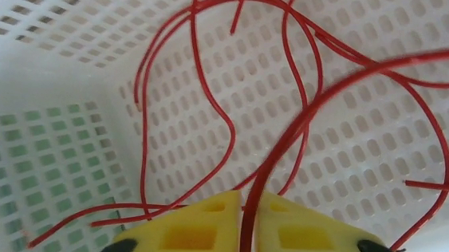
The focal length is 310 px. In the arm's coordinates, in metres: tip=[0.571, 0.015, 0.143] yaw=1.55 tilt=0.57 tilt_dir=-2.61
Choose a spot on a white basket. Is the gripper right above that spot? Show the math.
White basket: pixel (213, 62)
Going straight down, the gripper lands at: (302, 150)
Error right in the picture ≈ -0.061 m
Error up in the picture ≈ 0.057 m
Picture right, in the arm's axes = (cos(yaw), sin(yaw)) = (cos(1.55), sin(1.55)) = (0.021, 1.000)
Picture up, in the arm's axes = (-sin(yaw), cos(yaw)) = (-1.000, 0.021)
Move = error right × picture right + error up × picture up = -0.061 × (0.021, 1.000) + 0.057 × (-1.000, 0.021) = (-0.058, -0.060) m
Goal = tip + move = (0.571, 0.015) + (-0.058, -0.060) = (0.513, -0.045) m
Distance to move = √((-0.058)² + (-0.060)²) = 0.083 m
Lined up (within 0.02 m)? 0.083 ≥ 0.02, so no
